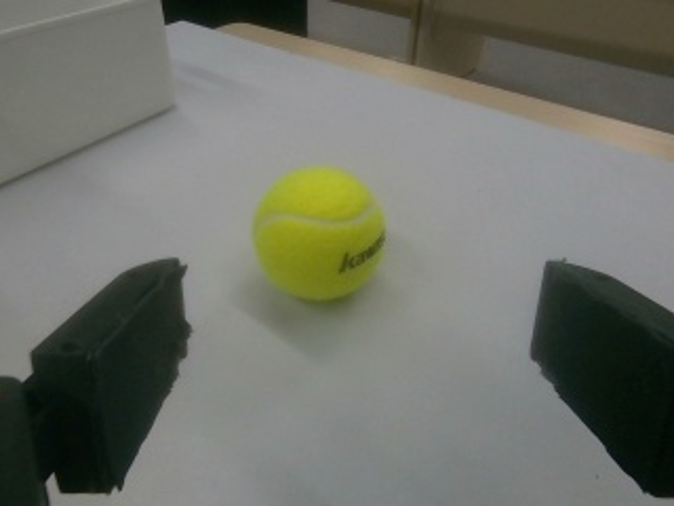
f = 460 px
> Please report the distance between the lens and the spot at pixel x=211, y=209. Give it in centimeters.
30.2 cm
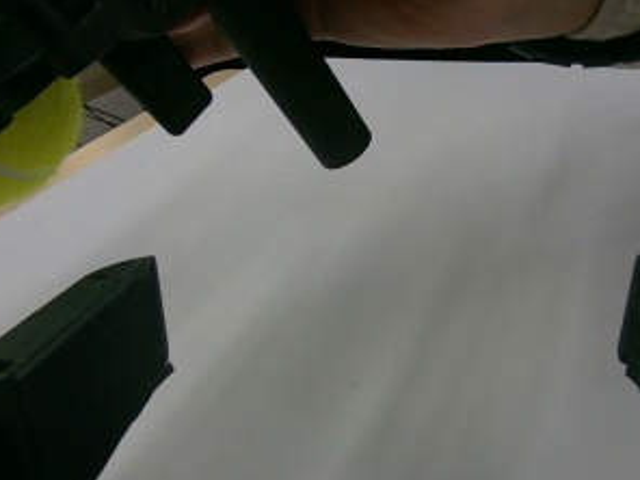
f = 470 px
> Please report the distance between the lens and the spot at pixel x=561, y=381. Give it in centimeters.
21.4 cm
